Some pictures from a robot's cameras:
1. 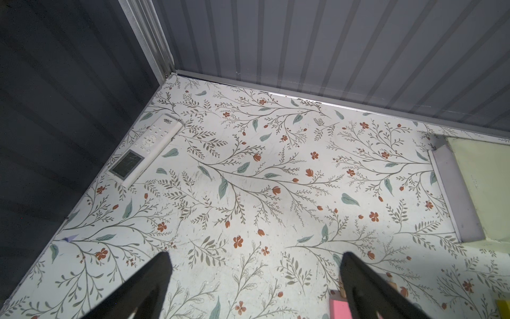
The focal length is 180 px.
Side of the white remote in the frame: left.
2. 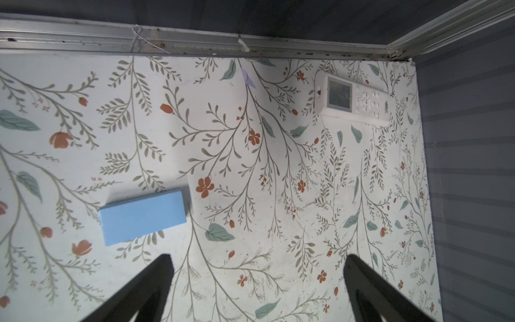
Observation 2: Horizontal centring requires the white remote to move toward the left.
